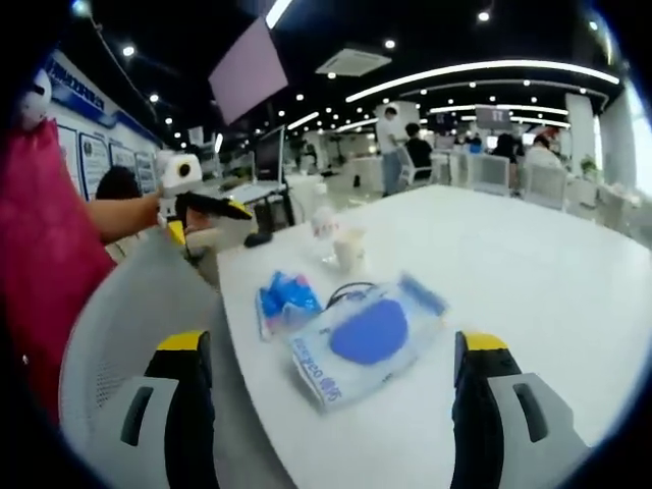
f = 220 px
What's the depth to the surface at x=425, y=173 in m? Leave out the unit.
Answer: 2.845
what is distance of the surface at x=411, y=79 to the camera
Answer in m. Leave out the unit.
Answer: 3.394
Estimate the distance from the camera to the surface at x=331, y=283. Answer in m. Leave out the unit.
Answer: 0.421
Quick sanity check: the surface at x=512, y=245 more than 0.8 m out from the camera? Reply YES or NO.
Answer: NO.
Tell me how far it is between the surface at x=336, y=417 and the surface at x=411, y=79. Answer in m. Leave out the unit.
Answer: 5.105
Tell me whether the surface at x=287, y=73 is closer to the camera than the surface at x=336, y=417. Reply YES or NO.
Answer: NO.
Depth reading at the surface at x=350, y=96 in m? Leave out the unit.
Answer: 4.613
